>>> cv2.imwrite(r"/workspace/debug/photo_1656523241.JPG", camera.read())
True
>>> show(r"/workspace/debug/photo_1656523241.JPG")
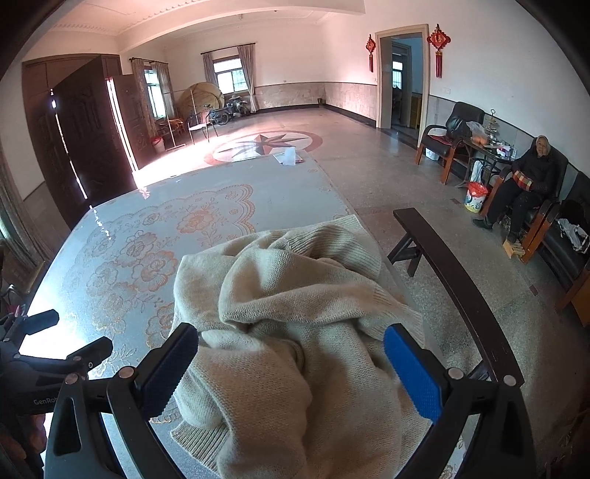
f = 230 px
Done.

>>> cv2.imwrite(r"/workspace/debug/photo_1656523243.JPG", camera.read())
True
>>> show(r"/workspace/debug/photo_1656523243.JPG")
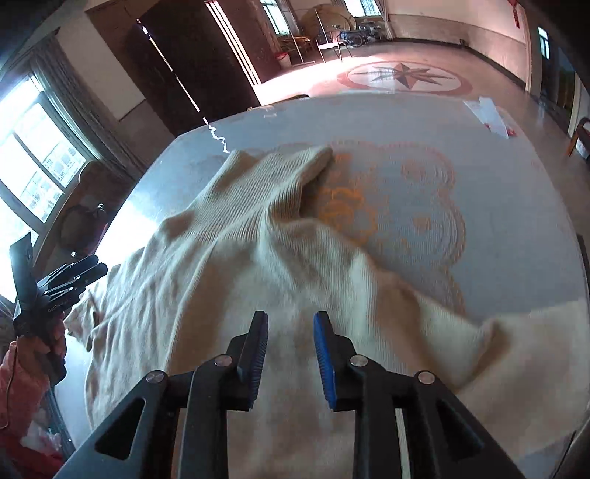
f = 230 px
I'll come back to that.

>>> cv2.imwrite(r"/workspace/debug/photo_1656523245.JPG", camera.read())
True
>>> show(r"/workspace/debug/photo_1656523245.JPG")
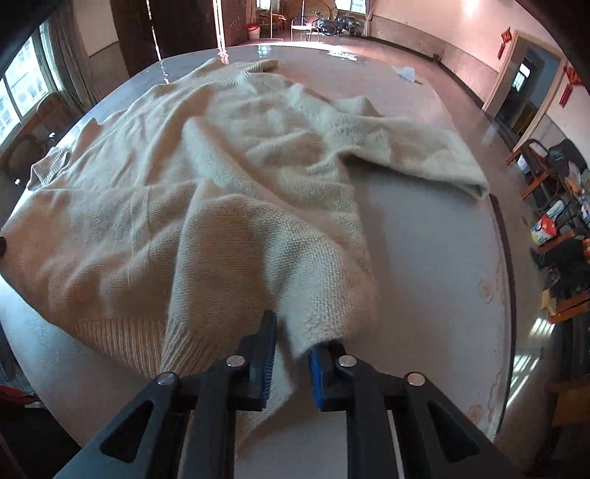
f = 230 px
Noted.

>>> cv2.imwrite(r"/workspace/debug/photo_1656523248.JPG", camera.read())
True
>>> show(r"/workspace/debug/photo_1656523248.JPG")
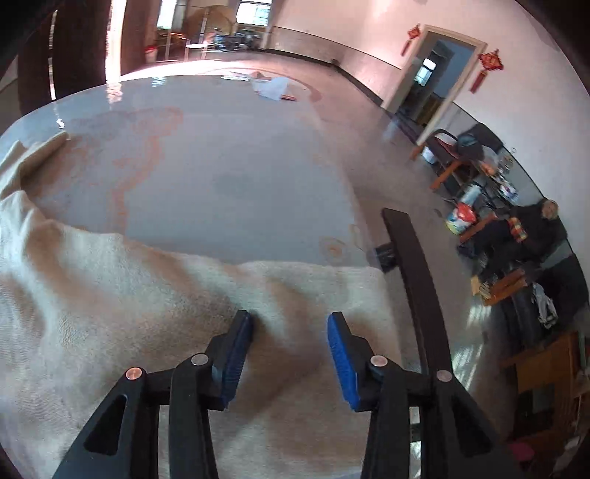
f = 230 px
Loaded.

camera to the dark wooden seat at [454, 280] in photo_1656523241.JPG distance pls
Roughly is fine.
roughly 0.7 meters
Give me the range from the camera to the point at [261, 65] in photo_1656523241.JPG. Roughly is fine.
roughly 4.9 meters
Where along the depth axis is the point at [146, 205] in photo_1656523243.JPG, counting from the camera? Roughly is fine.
roughly 0.4 meters
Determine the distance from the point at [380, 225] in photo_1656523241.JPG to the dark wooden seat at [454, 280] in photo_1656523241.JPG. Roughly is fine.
roughly 1.2 meters
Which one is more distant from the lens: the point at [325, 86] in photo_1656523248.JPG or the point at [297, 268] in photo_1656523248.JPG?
the point at [325, 86] in photo_1656523248.JPG
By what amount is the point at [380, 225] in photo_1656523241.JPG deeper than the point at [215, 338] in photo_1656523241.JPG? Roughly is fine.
roughly 1.6 meters
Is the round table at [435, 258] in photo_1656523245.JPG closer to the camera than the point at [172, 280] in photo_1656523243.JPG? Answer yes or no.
yes
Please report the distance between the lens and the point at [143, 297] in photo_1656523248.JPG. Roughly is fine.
roughly 0.1 meters
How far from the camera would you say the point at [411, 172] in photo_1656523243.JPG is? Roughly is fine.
roughly 0.2 meters
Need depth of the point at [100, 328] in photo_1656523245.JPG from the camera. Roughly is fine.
roughly 0.1 meters
